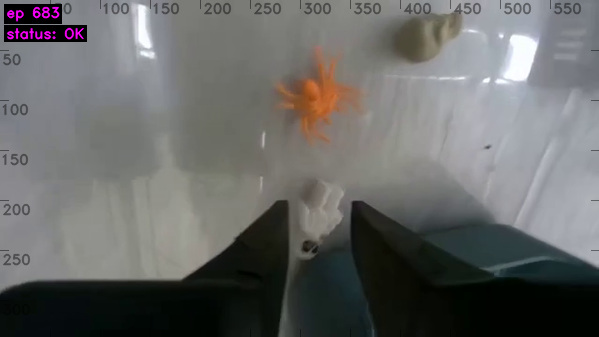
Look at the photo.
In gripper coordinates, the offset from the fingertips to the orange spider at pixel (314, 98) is 4 millimetres left, 39 millimetres up and 21 millimetres forward.
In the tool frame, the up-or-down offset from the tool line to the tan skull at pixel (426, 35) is 62 millimetres up.
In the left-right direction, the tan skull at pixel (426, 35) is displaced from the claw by 36 millimetres right.
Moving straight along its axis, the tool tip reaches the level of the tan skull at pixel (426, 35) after 23 millimetres.
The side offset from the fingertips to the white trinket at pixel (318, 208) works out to 1 millimetre left.
